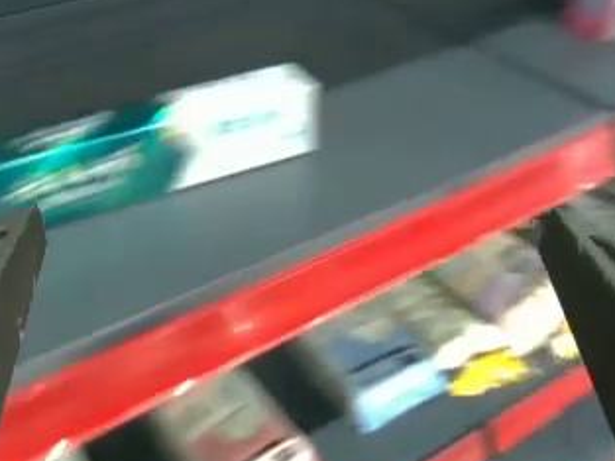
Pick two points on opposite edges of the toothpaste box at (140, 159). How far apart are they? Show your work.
Physical span: about 5.9 cm
Edge pixels: (125, 107), (151, 197)
Apparent span = sqrt((151 - 125)^2 + (197 - 107)^2) = 94 px
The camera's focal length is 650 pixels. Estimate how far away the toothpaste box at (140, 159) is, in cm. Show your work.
Distance = focal length * physical span / apparent span = 650 * 5.9 / 94 = 40.8 cm
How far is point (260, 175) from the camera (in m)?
0.435
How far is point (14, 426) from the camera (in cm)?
33.0
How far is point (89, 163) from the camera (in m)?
0.389
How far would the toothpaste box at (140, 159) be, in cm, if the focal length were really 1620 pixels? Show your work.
Distance = focal length * physical span / apparent span = 1620 * 5.9 / 94 = 101.7 cm
